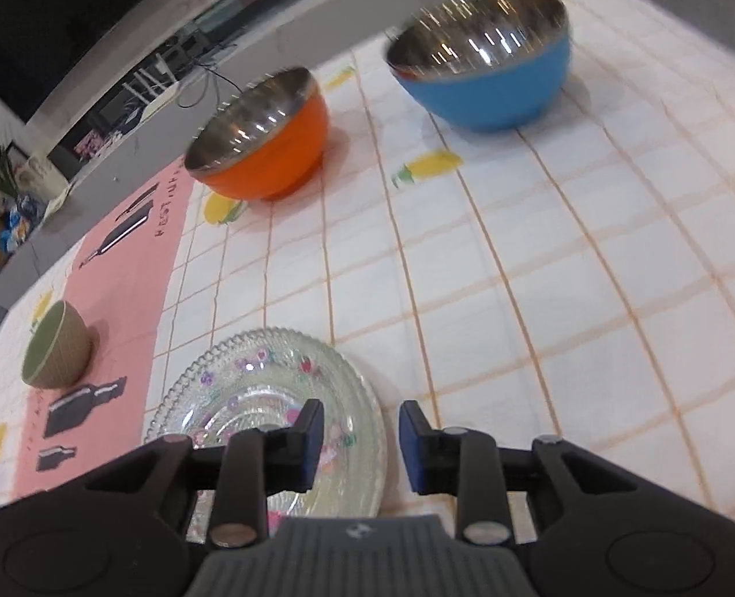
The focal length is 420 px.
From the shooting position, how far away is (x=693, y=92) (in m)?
0.206

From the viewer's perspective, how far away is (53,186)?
63.15 inches

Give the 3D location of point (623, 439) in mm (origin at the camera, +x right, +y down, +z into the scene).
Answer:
(100, 54, 141)

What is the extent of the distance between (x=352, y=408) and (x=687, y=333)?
0.149m

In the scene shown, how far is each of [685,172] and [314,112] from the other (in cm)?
24.6

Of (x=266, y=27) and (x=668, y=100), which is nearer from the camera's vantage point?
(x=668, y=100)

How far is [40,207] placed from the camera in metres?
1.599

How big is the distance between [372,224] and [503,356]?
5.01 inches

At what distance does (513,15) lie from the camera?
0.241 meters

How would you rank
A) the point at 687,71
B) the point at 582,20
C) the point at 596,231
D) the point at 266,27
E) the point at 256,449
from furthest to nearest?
the point at 266,27 → the point at 582,20 → the point at 687,71 → the point at 596,231 → the point at 256,449

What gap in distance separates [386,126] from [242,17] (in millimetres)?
1528

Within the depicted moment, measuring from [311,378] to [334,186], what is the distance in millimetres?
169

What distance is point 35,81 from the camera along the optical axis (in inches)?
47.30

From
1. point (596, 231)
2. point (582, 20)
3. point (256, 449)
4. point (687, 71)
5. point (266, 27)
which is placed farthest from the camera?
point (266, 27)

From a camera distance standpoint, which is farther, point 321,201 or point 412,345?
point 321,201

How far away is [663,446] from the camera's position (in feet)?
0.428

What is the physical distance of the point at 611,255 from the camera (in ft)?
0.603

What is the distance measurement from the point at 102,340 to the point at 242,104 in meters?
0.265

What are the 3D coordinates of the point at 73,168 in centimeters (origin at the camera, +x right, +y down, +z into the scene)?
(-140.1, -63.5, 165.6)

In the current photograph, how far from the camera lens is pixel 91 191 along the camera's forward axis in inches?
59.35

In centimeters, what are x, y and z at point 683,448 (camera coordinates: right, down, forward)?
(12.1, 5.6, 12.5)

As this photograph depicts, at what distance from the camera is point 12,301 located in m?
1.861

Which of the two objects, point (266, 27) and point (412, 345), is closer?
point (412, 345)
